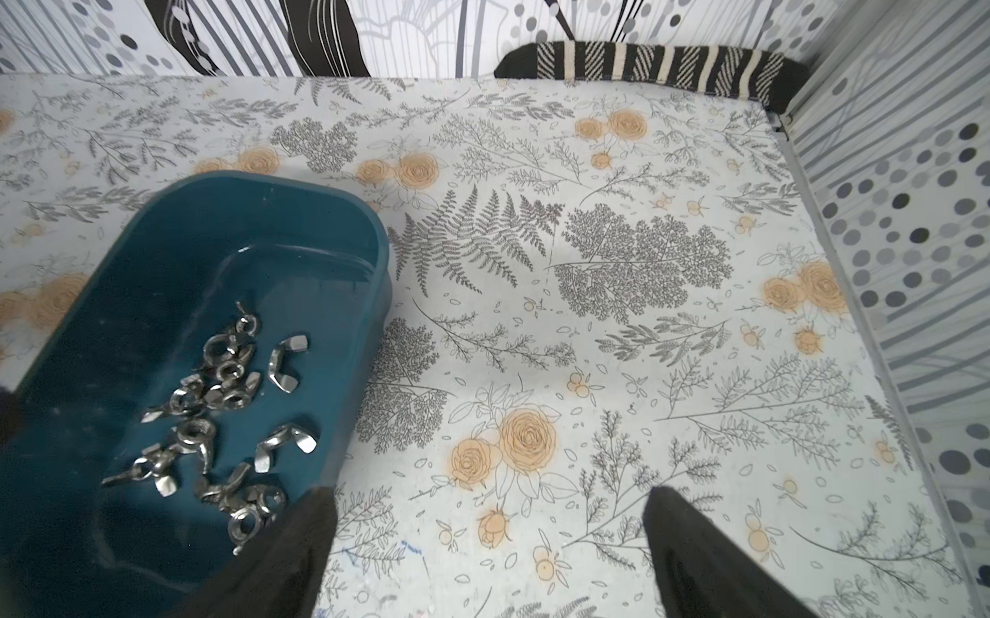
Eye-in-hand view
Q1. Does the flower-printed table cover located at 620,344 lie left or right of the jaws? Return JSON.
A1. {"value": "right"}

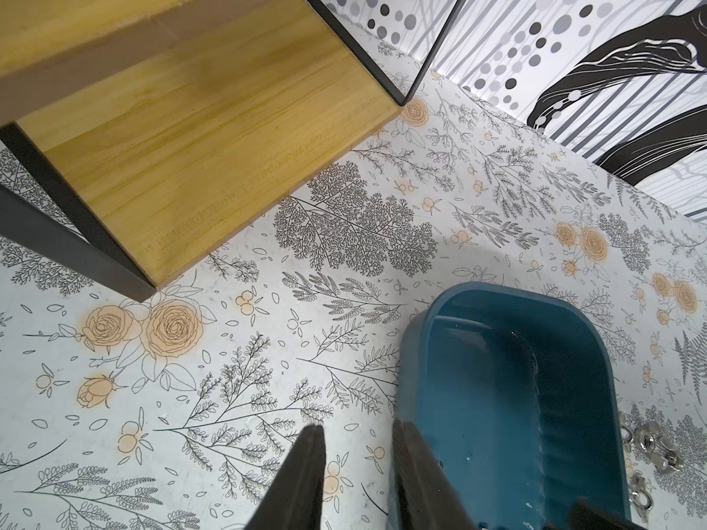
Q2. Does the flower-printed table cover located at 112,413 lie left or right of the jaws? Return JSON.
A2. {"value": "left"}

